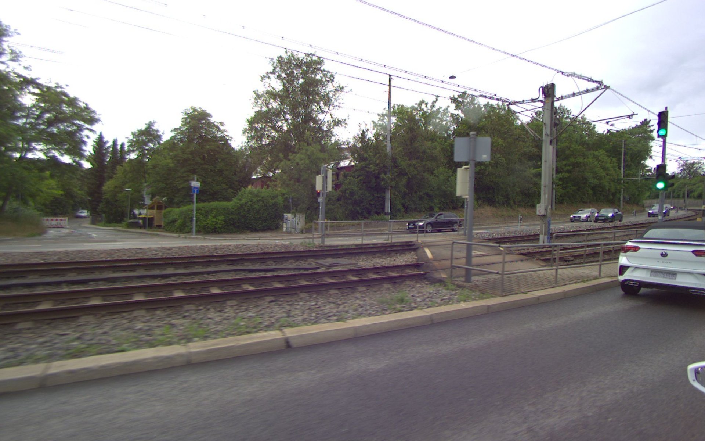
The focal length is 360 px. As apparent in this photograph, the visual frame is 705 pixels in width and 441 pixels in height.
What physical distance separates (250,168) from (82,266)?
3136 centimetres

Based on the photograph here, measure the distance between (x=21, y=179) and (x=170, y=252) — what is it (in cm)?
2354

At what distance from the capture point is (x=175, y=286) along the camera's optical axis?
7.07 m

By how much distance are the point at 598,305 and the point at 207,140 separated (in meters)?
33.4

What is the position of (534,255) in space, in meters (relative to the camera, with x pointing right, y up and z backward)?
(5.64, -0.97, -11.38)

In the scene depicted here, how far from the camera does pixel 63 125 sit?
2855 centimetres

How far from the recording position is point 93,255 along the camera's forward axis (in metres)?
10.4

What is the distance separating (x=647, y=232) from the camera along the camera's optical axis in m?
6.40

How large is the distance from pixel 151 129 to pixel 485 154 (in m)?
42.3

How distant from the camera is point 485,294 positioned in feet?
21.5

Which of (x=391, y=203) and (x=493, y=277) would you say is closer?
(x=493, y=277)

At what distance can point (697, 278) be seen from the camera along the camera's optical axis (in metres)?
5.87

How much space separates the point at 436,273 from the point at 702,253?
450 centimetres

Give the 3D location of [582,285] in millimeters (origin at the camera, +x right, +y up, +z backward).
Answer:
(4911, -1292, -7814)

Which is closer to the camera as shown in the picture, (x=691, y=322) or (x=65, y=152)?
(x=691, y=322)

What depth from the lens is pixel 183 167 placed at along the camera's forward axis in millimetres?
32186

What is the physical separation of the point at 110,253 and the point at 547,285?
458 inches

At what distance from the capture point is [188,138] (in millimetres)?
33353

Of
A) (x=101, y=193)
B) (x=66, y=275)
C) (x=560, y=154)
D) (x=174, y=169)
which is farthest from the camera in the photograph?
(x=101, y=193)

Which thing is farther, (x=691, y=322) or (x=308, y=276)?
(x=308, y=276)

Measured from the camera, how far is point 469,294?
256 inches

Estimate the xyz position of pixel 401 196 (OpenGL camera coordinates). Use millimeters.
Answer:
(4138, 2284, -32641)

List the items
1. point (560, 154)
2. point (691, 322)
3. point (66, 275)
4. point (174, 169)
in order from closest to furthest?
1. point (691, 322)
2. point (66, 275)
3. point (174, 169)
4. point (560, 154)
